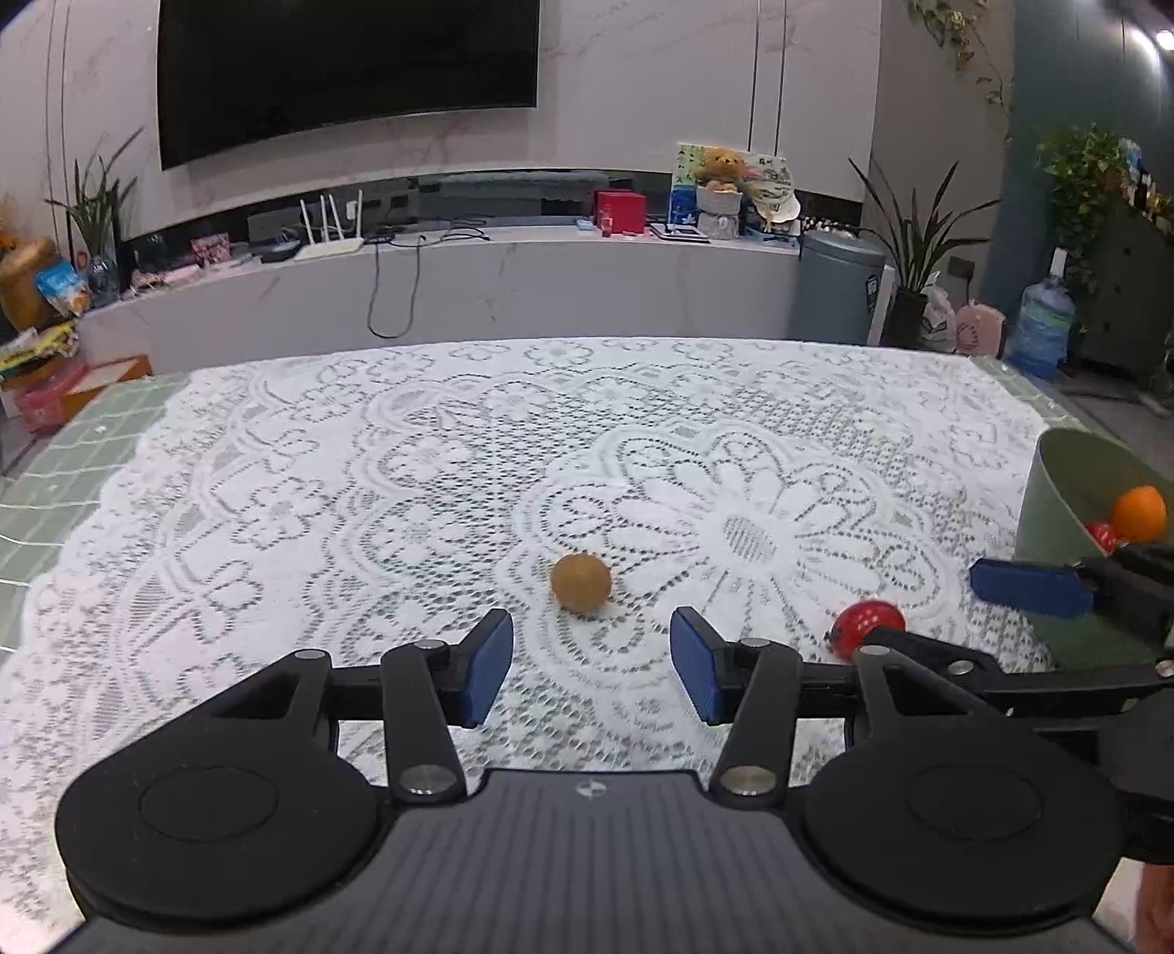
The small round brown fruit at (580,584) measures 2.8 centimeters across.
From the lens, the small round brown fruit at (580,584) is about 23.7 centimeters away.
